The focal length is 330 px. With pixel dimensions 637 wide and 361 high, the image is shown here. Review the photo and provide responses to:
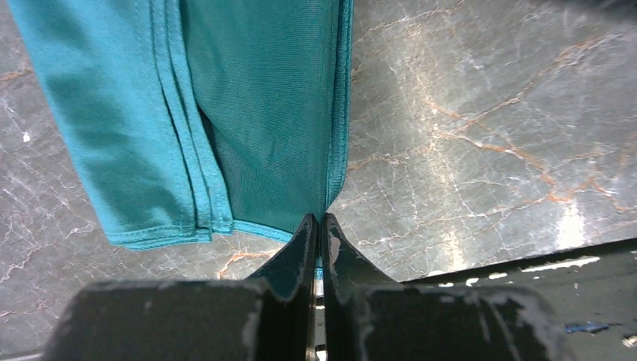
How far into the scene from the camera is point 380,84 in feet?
0.542

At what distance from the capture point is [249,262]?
0.723 ft

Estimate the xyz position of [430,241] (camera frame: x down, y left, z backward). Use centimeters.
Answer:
(3.8, -6.8, -20.6)

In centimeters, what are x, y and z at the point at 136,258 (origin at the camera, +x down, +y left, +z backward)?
(5.3, 13.0, -22.4)

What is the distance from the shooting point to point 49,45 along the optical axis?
0.156 metres

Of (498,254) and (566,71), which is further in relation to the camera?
(498,254)

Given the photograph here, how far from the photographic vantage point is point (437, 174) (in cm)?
18.6

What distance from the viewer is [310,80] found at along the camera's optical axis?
15.6 centimetres

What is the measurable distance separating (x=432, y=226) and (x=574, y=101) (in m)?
0.099

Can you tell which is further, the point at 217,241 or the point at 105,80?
the point at 217,241

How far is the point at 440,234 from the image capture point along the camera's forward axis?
203 millimetres

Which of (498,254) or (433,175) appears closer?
(433,175)

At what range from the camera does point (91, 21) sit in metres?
0.152

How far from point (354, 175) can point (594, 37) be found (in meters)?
0.132

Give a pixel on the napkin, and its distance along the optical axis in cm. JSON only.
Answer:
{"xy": [263, 113], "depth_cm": 16.9}

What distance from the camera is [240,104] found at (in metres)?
0.168

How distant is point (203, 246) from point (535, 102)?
8.39 inches

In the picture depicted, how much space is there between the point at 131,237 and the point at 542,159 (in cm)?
24.1
